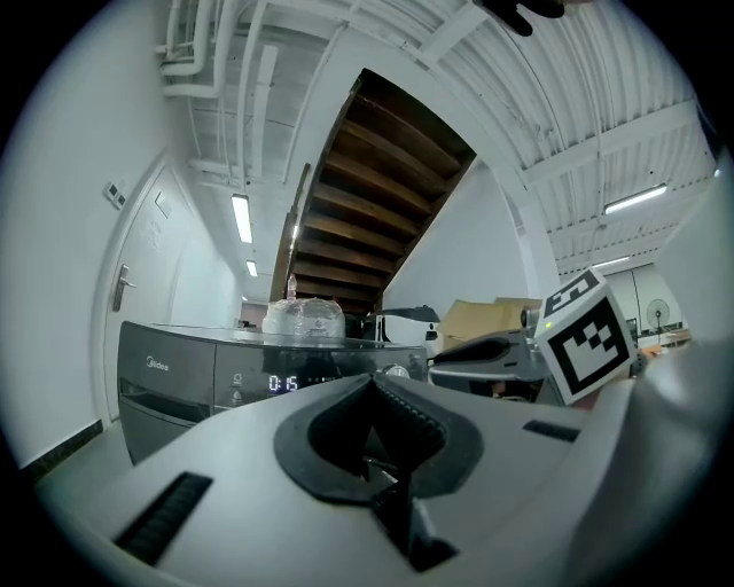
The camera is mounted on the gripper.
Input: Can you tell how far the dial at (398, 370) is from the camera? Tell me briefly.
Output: It's roughly 11.4 inches from the lens.
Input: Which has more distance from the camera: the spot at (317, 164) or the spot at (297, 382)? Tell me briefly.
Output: I think the spot at (317, 164).
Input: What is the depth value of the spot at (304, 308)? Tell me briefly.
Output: Roughly 43.1 inches from the viewpoint.
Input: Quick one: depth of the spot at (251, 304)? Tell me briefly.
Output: The spot at (251, 304) sits about 162.6 inches away.
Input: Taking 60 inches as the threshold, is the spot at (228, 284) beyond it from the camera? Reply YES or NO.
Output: YES.
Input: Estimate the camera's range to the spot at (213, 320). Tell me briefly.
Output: I'd say 103.2 inches.
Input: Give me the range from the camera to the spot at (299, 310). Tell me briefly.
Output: 42.7 inches from the camera.
